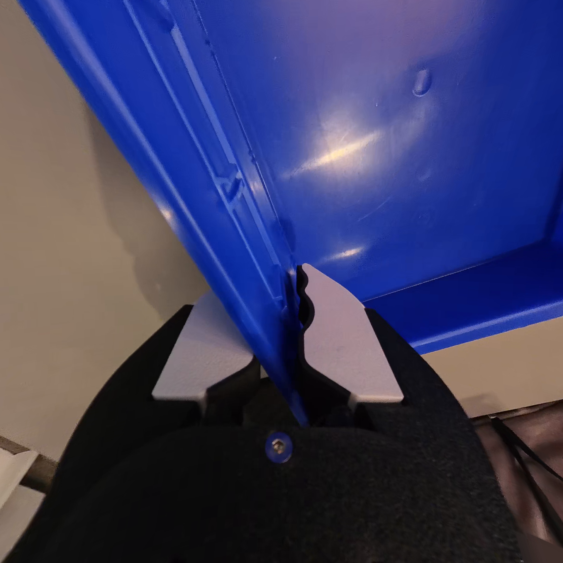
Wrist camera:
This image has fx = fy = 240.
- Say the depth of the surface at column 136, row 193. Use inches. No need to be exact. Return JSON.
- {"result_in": 5}
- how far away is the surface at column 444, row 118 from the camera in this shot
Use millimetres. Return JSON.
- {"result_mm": 131}
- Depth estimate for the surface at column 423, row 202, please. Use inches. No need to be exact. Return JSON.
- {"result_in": 6}
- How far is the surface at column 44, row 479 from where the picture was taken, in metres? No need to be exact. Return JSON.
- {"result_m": 1.86}
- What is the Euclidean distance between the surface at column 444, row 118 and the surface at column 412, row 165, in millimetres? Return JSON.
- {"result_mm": 26}
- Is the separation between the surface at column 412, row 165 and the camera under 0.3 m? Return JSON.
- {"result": true}
